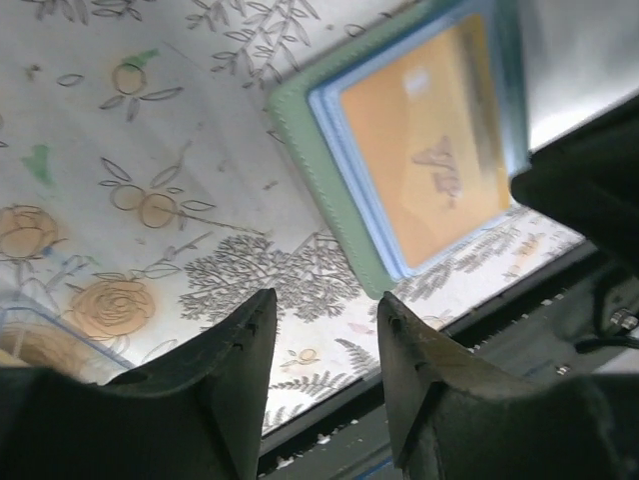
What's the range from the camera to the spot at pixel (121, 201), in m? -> That's 0.138 m.
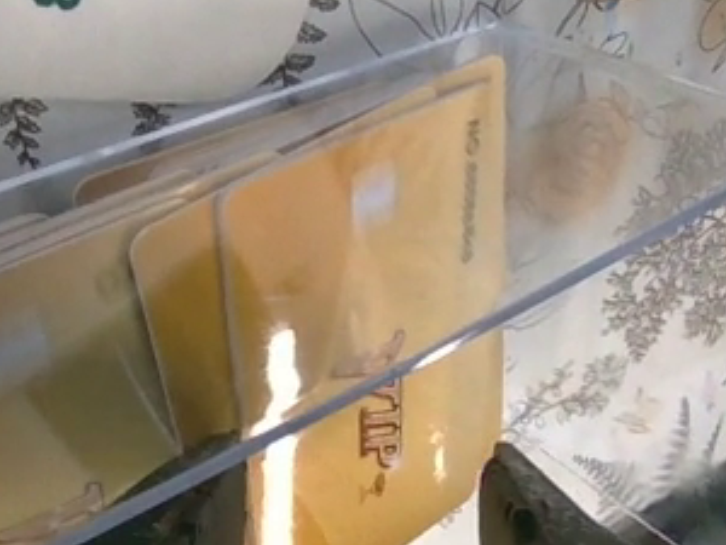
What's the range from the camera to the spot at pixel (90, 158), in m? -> That's 0.140 m.
